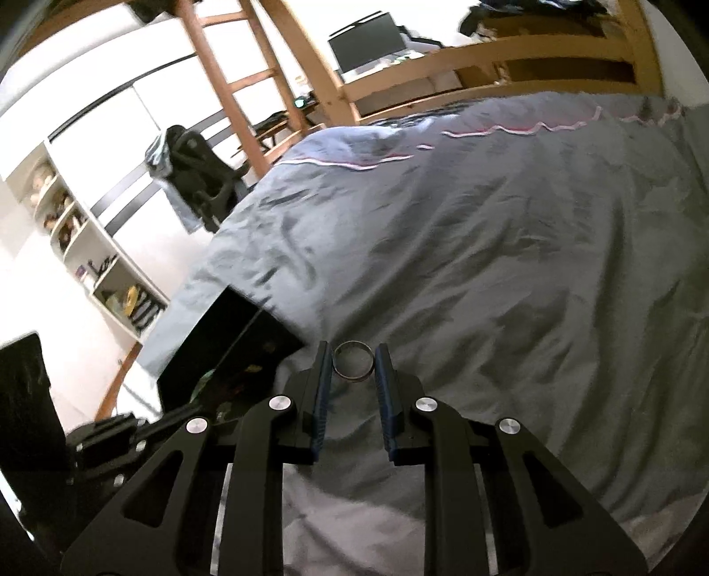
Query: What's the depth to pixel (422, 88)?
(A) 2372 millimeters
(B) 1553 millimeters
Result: B
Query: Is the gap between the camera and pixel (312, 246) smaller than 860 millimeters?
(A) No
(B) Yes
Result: B
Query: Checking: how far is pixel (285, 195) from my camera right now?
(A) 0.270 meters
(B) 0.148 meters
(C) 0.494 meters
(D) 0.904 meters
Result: C
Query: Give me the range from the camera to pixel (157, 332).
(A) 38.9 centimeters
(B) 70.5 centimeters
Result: A
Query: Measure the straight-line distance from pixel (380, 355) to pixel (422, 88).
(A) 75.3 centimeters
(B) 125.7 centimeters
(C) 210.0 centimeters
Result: C
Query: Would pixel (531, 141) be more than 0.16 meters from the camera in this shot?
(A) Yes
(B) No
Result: A
